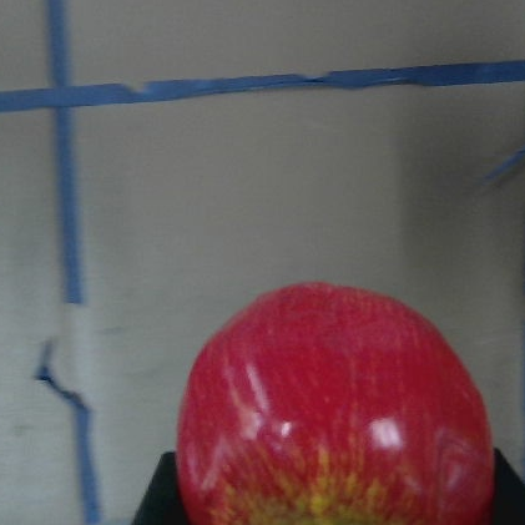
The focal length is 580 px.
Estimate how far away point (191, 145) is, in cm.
29.0
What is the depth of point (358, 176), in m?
0.29
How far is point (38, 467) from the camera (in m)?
0.31
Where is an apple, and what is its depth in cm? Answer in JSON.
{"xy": [334, 434], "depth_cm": 11.1}
